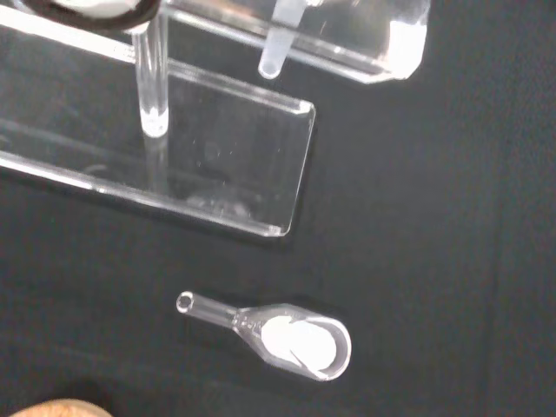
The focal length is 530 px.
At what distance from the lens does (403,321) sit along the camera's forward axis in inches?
13.56

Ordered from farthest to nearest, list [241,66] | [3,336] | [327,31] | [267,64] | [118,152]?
[241,66]
[118,152]
[3,336]
[267,64]
[327,31]

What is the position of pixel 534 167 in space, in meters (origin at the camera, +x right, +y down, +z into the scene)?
(0.189, -0.031, 0.398)

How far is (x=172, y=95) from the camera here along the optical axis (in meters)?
0.35

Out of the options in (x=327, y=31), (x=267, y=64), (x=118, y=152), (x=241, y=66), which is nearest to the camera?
(x=327, y=31)

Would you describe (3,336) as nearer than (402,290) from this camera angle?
Yes

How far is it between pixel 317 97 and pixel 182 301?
0.17 meters

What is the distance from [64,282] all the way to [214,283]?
0.280 ft

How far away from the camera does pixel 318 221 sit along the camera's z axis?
35.1cm

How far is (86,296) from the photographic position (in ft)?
1.01

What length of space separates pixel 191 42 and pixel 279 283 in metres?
0.18

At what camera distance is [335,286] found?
1.120 feet

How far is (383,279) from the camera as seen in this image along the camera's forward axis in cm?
34.9

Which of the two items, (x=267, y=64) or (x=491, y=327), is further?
(x=491, y=327)

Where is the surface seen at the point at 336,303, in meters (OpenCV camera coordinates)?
(0.036, 0.060, 0.338)

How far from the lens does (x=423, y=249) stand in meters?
0.36

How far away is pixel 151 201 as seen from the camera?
331 millimetres

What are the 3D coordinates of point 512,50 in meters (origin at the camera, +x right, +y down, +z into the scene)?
(0.183, -0.126, 0.423)

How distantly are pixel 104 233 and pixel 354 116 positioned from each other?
18.7 centimetres

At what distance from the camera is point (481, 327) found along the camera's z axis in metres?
0.35

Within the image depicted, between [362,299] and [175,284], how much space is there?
0.392 feet

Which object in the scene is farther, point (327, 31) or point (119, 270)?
point (119, 270)

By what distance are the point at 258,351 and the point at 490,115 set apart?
246 millimetres
